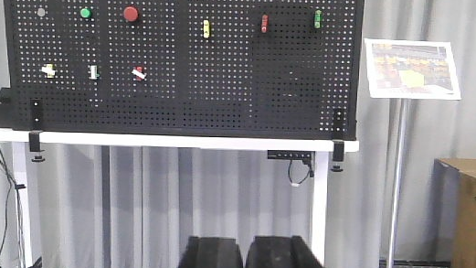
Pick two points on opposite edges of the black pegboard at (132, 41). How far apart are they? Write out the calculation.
Real size ≈ 98.3 cm
Opposite edges: (8, 41), (360, 41)
Size in pixels = 360 - 8 = 352 px
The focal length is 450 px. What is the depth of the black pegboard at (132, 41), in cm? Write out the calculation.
Distance = focal length * real size / size in pixels = 450 * 98.3 / 352 = 125.7 cm
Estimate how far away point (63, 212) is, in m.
2.133
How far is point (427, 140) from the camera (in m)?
2.118
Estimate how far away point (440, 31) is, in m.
1.979
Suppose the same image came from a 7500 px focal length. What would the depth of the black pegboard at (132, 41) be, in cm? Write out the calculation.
Distance = focal length * real size / size in pixels = 7500 * 98.3 / 352 = 2094.5 cm
